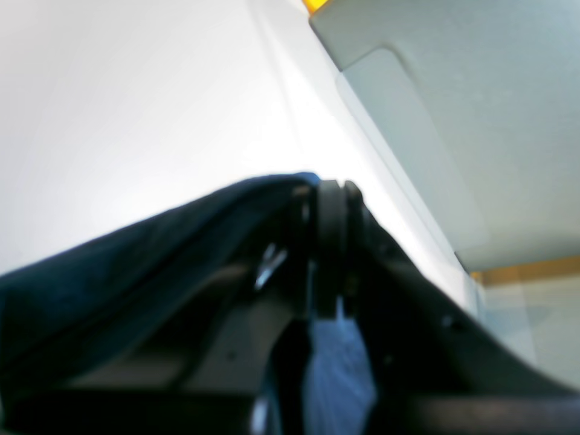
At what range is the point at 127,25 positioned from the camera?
313 mm

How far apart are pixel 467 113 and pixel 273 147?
41.1cm

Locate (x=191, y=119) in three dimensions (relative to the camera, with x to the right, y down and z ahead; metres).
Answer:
(-0.094, -0.095, 0.330)

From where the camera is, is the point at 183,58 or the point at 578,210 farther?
the point at 578,210

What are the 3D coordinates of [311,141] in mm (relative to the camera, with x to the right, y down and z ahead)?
(33, -111, 477)

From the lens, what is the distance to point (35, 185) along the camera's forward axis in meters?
0.22

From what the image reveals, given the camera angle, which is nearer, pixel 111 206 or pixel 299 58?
pixel 111 206

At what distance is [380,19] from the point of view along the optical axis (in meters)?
0.54

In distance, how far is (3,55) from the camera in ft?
0.77

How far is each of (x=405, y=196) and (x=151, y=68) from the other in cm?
53.8

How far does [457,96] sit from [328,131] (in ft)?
0.85

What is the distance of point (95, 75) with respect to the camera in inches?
10.84

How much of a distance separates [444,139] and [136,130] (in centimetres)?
57.2

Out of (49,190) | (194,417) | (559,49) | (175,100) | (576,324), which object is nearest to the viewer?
(194,417)

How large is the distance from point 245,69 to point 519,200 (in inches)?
24.58

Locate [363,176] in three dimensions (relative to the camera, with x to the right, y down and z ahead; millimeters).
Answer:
(129, -71, 565)

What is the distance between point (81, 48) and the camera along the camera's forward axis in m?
0.27

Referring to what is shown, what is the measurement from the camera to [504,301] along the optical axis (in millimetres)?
881

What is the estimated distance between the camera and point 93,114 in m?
0.26

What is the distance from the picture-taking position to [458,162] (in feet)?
2.17

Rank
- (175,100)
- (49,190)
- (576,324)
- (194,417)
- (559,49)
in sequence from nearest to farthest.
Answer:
1. (194,417)
2. (49,190)
3. (175,100)
4. (559,49)
5. (576,324)

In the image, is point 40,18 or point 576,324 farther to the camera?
point 576,324

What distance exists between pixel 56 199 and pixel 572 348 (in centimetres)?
98.9
